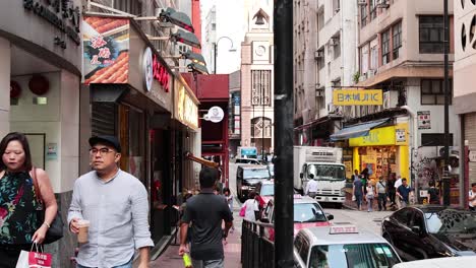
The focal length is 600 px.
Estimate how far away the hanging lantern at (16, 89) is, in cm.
864.1
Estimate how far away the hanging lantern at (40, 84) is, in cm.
846.9
